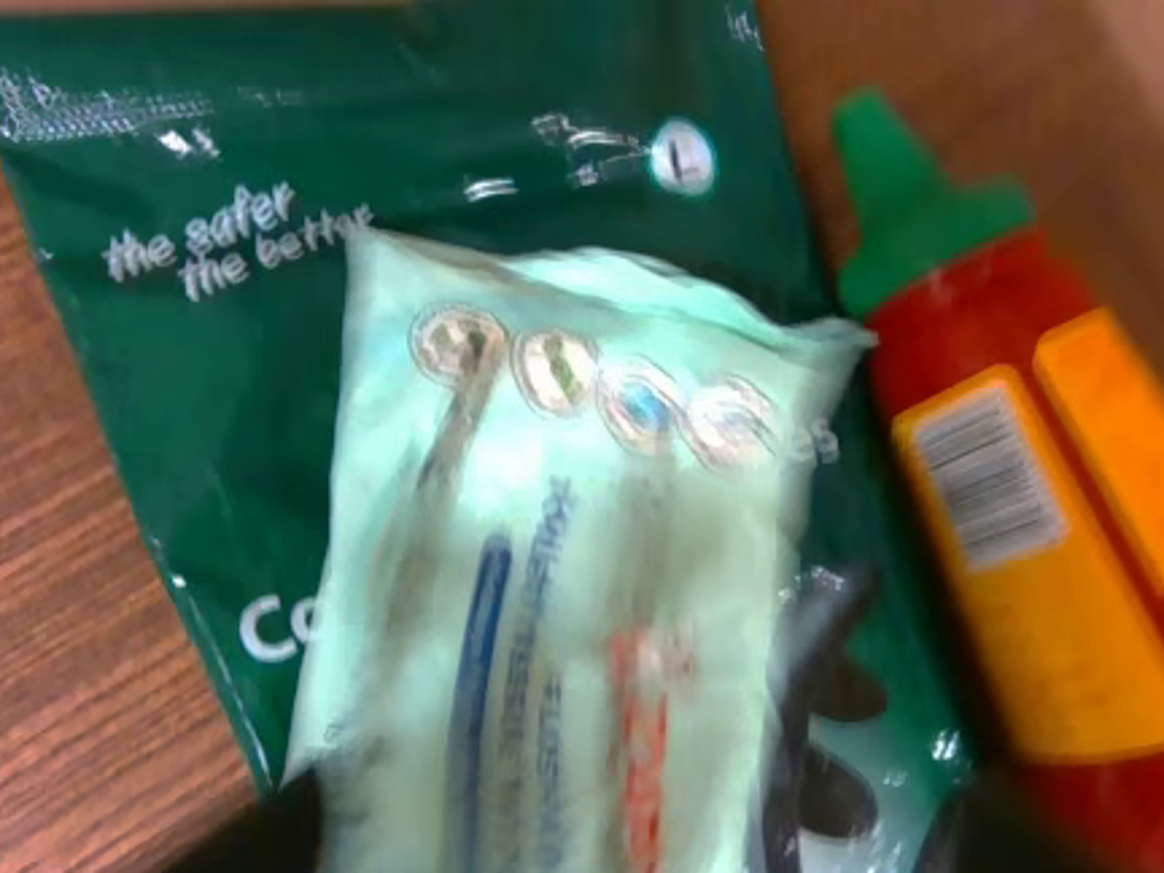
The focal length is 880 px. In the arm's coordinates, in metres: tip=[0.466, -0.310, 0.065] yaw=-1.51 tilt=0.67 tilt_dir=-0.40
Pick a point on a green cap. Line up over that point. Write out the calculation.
Green cap: at (928, 216)
Spot straight below the gripper: (507, 723)
Gap right in the image ≈ 0.078 m
Gap up in the image ≈ 0.103 m
Image right, in the arm's axes = (cos(yaw), sin(yaw)) = (cos(-1.51), sin(-1.51)) = (0.061, -0.998)
Image up, in the arm's axes = (-sin(yaw), cos(yaw)) = (0.998, 0.061)
Move = gap right · image right + gap up · image up = 0.078 · (0.061, -0.998) + 0.103 · (0.998, 0.061) = (0.108, -0.072) m
Goal = tip + move = (0.466, -0.310) + (0.108, -0.072) = (0.574, -0.382) m
Distance to move = √(0.108² + (-0.072)²) = 0.130 m
Lined up already (within 0.02 m)? 0.130 ≥ 0.02, so no
